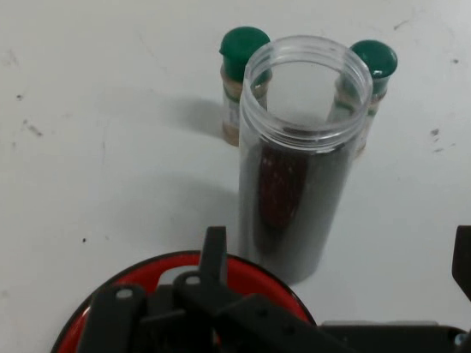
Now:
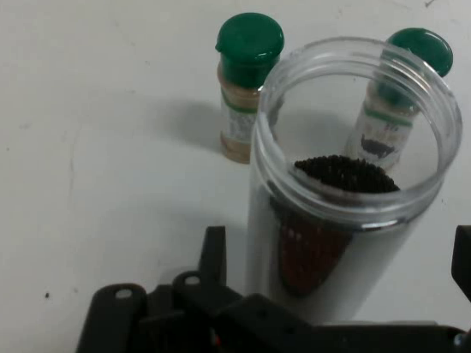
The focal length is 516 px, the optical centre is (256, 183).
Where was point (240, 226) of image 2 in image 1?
[233, 193]
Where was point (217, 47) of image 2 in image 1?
[220, 51]
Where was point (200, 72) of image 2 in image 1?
[208, 77]
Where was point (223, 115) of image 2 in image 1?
[224, 106]
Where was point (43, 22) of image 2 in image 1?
[81, 35]
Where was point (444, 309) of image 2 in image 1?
[395, 259]
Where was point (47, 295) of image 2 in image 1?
[84, 240]
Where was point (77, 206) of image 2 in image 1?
[108, 176]
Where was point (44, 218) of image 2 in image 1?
[81, 184]
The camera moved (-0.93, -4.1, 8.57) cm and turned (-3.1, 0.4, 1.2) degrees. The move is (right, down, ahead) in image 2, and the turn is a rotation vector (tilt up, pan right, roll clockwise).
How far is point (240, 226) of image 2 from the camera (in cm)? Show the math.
Match in image 1: (233, 193)
Lens distortion: small
Without the rotation = (233, 193) rotated by (3.1, -0.4, -1.2) degrees = (229, 166)
Shift in y = 166 - 226 = -60 px
Pixels from centre = 166 - 183 = -17 px
Depth = (focal length · move down - pixels from centre · move ahead) / shift = (516 · (-4.1) - (-17) · 8.57) / (-60) = (-2115.6 - (-145.69)) / (-60) = -1969.91 / (-60) = 32.8 cm
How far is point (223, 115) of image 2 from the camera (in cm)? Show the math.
Match in image 1: (224, 106)
Lens distortion: small
Without the rotation = (224, 106) rotated by (3.1, -0.4, -1.2) degrees = (218, 78)
Shift in y = 78 - 115 = -37 px
Pixels from centre = 78 - 183 = -105 px
Depth = (focal length · move down - pixels from centre · move ahead) / shift = (516 · (-4.1) - (-105) · 8.57) / (-37) = (-2115.6 - (-899.85)) / (-37) = -1215.75 / (-37) = 32.9 cm
